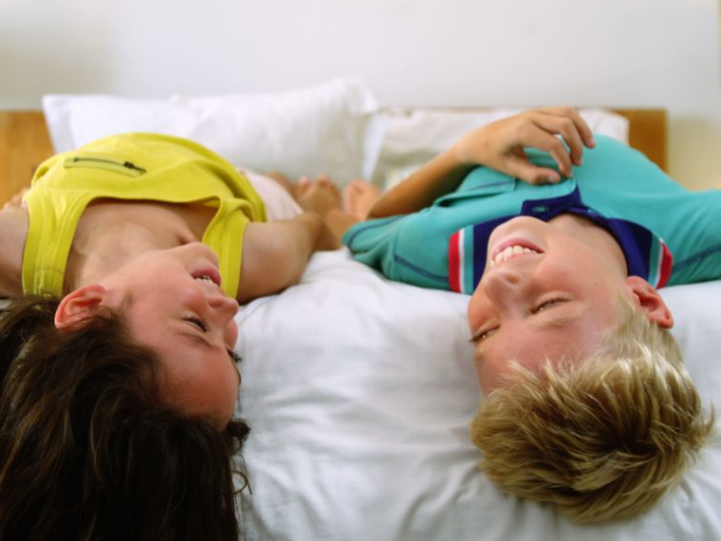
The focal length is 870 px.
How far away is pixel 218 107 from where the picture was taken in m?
2.21

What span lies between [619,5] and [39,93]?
5.91ft

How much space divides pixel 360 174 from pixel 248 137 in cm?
31

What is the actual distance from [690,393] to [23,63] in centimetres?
243

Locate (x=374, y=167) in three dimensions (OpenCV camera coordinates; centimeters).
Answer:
(4, -27, 225)

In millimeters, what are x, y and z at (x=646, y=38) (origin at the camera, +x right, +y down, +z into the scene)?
(877, -711, 2668)

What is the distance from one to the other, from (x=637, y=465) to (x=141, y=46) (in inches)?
90.8

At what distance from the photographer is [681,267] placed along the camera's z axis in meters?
1.17

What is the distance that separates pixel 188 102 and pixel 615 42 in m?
1.32

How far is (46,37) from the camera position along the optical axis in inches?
105

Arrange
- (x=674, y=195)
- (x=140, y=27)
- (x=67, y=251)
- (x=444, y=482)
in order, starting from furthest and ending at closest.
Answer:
1. (x=140, y=27)
2. (x=674, y=195)
3. (x=67, y=251)
4. (x=444, y=482)

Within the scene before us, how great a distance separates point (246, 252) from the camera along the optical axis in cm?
116

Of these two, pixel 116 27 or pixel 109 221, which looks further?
pixel 116 27

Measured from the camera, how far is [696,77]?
2.68 meters

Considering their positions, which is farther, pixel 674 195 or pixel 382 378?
pixel 674 195

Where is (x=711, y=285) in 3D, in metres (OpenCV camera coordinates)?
(0.45, 0.02, 1.11)

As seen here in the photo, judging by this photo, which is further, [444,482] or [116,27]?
[116,27]

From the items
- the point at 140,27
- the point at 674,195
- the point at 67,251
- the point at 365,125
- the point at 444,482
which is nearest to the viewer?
the point at 444,482

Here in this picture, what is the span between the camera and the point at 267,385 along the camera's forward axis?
35.0 inches

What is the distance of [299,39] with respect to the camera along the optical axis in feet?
8.74

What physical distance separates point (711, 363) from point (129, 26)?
7.25 ft

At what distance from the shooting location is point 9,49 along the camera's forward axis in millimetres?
2669

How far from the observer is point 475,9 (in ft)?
8.69
